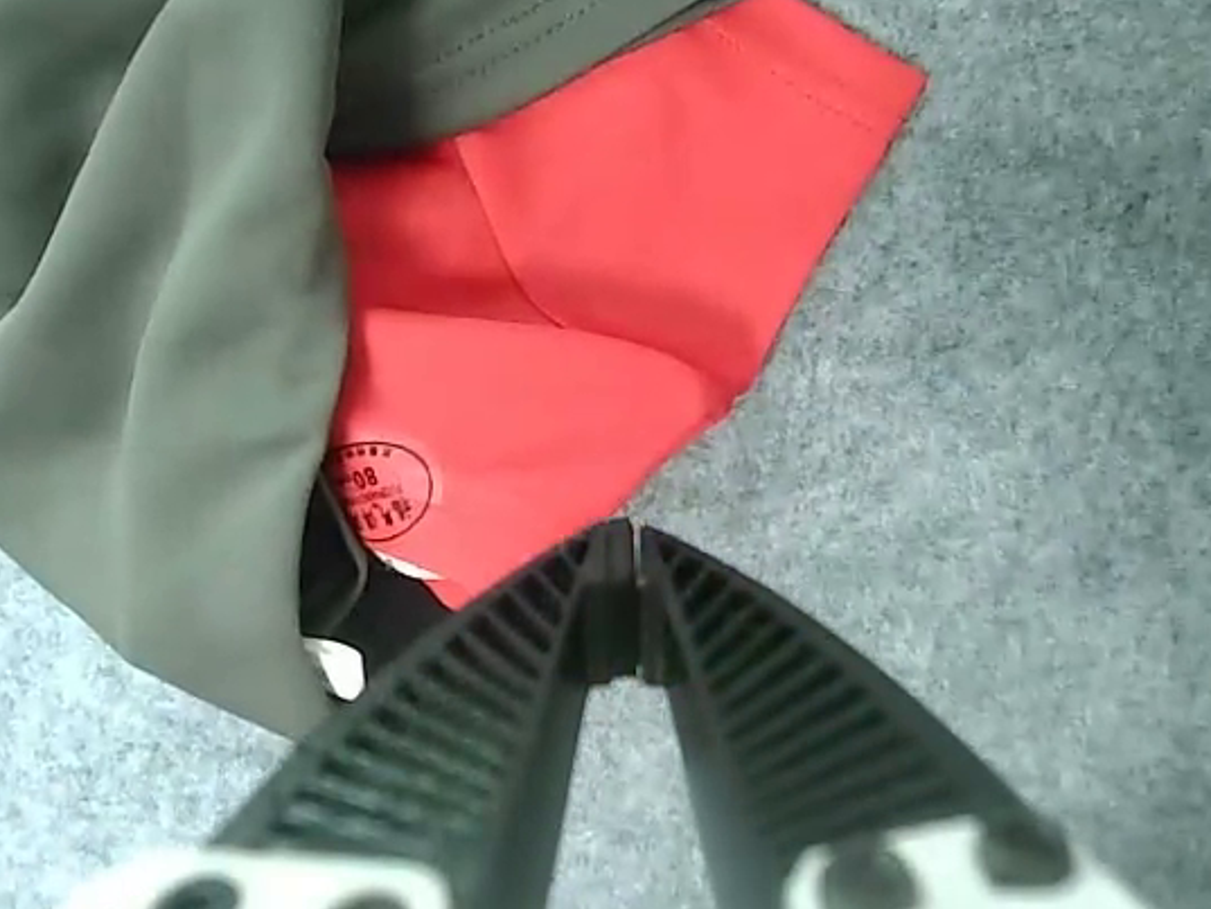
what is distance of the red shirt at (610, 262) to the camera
23.6 centimetres
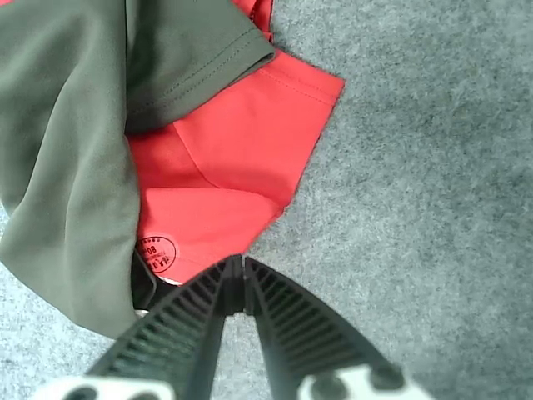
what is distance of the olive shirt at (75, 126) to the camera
20.2 centimetres
